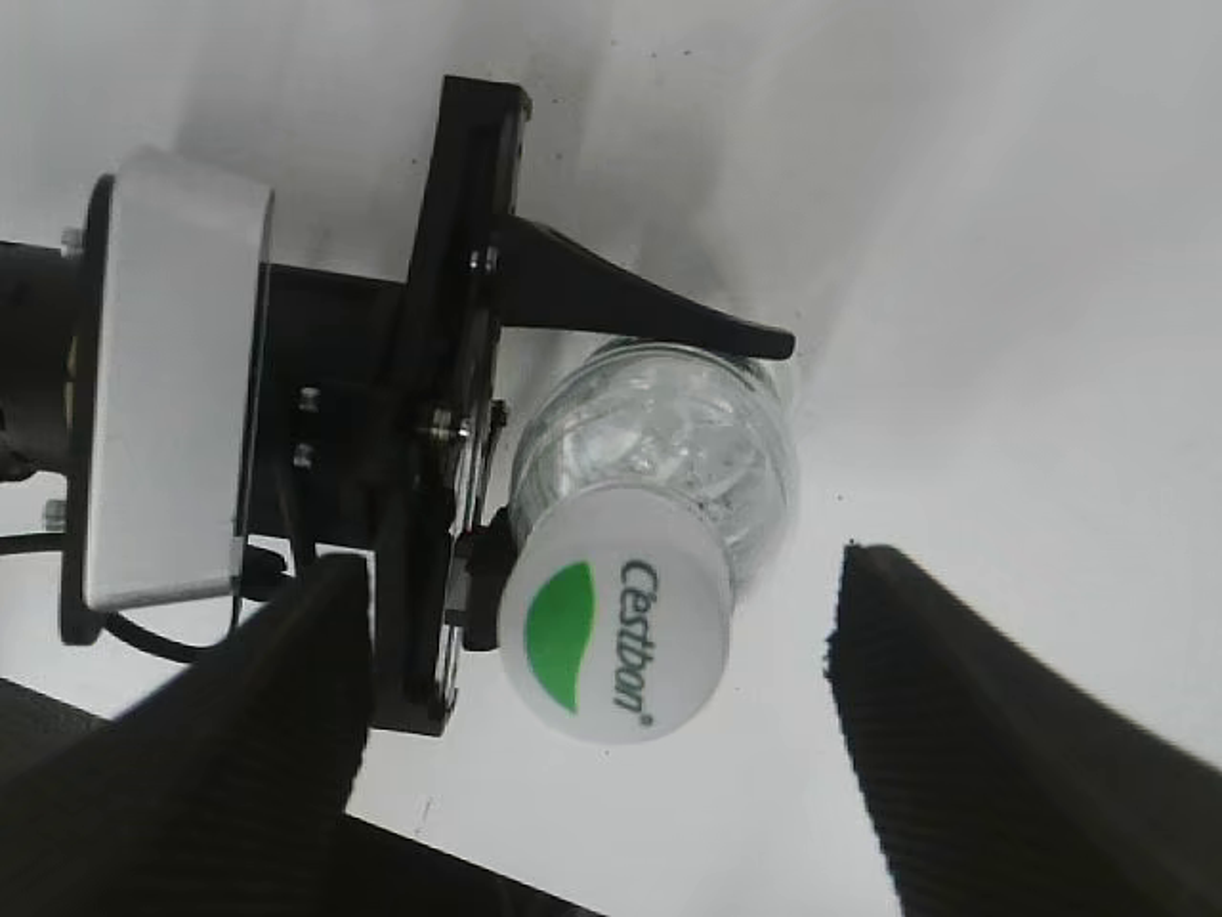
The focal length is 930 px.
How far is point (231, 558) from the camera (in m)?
0.17
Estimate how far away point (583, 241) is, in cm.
31.4
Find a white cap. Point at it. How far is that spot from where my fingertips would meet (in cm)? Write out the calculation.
Where the fingertips would meet: pixel (606, 620), depth ≈ 12.1 cm
White cap: pixel (617, 602), depth ≈ 12.9 cm
Forward = object depth - fingertip depth = 12.9 - 12.1 = 0.8 cm
Right of the fingertips ≈ 0.1 cm
Down from the fingertips ≈ -0.1 cm
Total distance = √(forward² + right² + down²) = √(0.8² + 0.1² + (-0.1)²) = 0.8 cm
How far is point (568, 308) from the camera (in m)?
0.23
